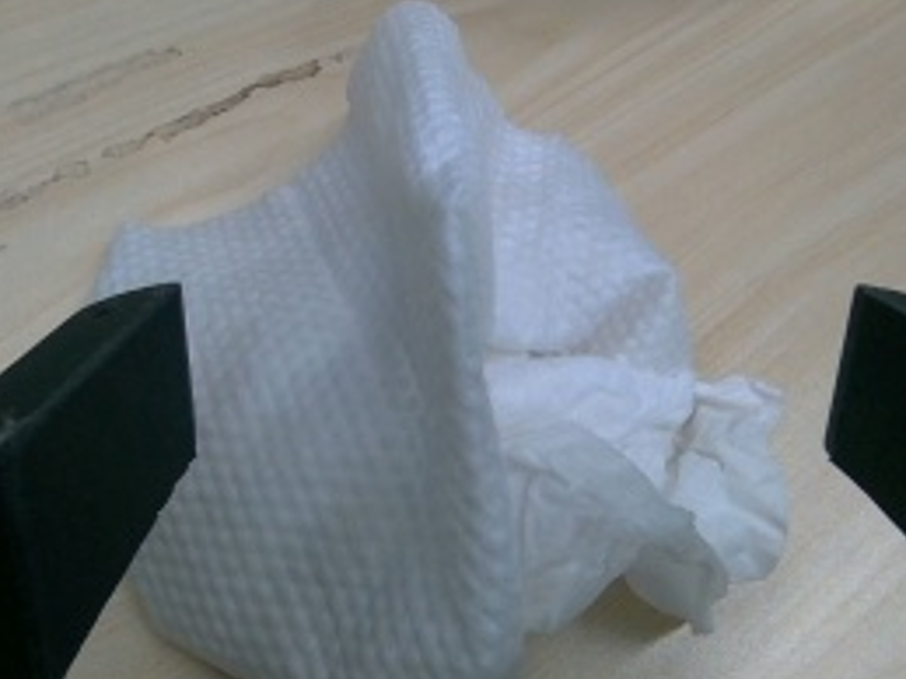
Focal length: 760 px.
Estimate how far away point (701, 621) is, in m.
0.131
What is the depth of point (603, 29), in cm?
22.9
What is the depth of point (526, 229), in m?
0.154
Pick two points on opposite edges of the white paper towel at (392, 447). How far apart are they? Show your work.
Physical span: about 11.5 cm
Opposite edges: (165, 636), (642, 241)
Span in the image = sqrt((642 - 165)^2 + (636 - 241)^2) = 619 px
